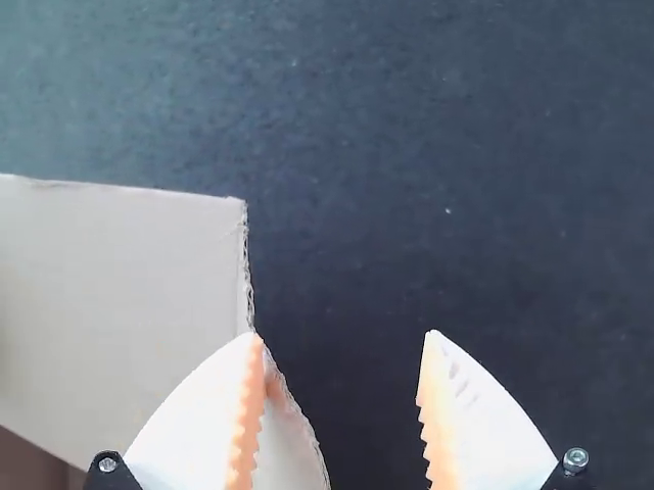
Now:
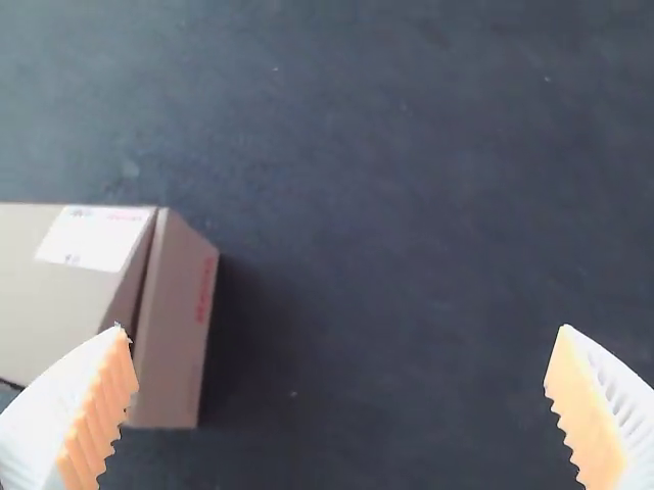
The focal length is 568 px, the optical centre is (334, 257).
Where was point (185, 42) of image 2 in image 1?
[292, 99]
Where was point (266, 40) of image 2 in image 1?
[430, 137]
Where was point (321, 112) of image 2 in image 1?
[505, 310]
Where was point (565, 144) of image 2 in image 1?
out of view
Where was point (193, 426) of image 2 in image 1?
out of view
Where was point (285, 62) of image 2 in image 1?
[460, 195]
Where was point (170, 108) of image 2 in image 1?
[262, 229]
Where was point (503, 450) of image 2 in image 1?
out of view
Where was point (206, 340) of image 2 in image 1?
out of view
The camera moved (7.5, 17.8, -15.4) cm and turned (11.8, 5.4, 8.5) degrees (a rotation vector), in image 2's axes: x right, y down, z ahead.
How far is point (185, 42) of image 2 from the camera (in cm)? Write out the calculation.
Match in image 1: (292, 99)
Lens distortion: too large to triangulate
Depth: about 46.2 cm
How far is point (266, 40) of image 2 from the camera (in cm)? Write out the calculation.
Match in image 1: (430, 137)
Lens distortion: too large to triangulate
Depth: about 44.5 cm
